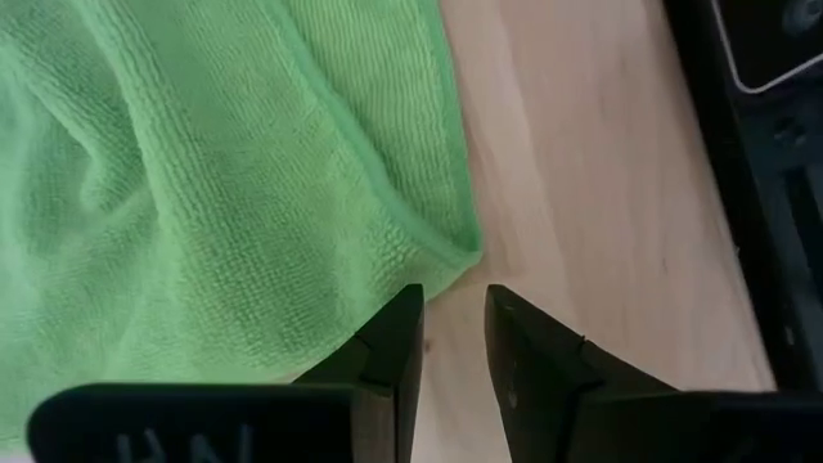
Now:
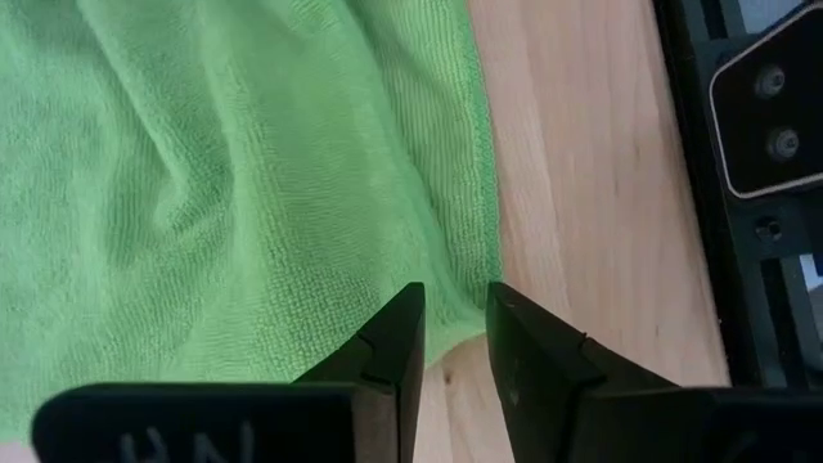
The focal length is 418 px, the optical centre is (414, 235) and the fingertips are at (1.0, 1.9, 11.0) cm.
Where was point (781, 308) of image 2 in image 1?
[811, 225]
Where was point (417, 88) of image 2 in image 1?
[360, 11]
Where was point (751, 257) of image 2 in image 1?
[770, 169]
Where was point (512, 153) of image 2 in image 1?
[477, 78]
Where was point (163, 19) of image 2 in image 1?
out of view
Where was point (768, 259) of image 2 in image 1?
[791, 168]
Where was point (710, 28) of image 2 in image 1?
out of view
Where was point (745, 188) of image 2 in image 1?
[756, 84]
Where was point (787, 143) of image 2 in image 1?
[808, 9]
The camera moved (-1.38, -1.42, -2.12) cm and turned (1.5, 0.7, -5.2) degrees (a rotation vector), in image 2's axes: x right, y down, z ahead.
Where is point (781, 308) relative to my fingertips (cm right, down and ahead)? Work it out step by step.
In image 1: (811, 225)
Lens distortion: small
With the camera's turn undone = (811, 225) rotated by (-1.5, -0.7, 5.2) degrees = (801, 271)
Parallax in y = 271 − 308 = -37 px
Pixels from centre = 271 − 235 = 36 px
Depth = (focal length × move down − pixels from centre × move ahead) ÷ parallax = (418 × (-1.42) − 36 × (-2.12)) ÷ (-37) = (-593.56 − (-76.32)) ÷ (-37) = -517.24 ÷ (-37) = 14.0 cm
Right of the camera ≈ 12.5 cm
Down from the camera ≈ 2.5 cm
Offset = (right, down, depth) − fingertips = (12.5, 2.5, 14.0) − (1.0, 1.9, 11.0) = (11.5, 0.6, 3.0) cm
Between the fingers? no
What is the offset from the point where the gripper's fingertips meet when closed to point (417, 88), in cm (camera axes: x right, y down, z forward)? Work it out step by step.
In image 1: (360, 11)
Lens distortion: small
With the camera's turn undone = (360, 11) rotated by (-1.5, -0.7, 5.2) degrees = (375, 20)
Parallax in y = 20 − 88 = -68 px
Pixels from centre = 20 − 235 = -215 px
Depth = (focal length × move down − pixels from centre × move ahead) ÷ parallax = (418 × (-1.42) − (-215) × (-2.12)) ÷ (-68) = (-593.56 − 455.8) ÷ (-68) = -1049.36 ÷ (-68) = 15.4 cm
Right of the camera = (x − centre x) × depth ÷ focal length = (417 − 414) × 15.4 ÷ 418 = 0.1 cm
Down from the camera = (y − centre y) × depth ÷ focal length = (88 − 235) × 15.4 ÷ 418 = -5.4 cm
Offset = (right, down, depth) − fingertips = (0.1, -5.4, 15.4) − (1.0, 1.9, 11.0) = (-0.9, -7.3, 4.4) cm
Between the fingers? no
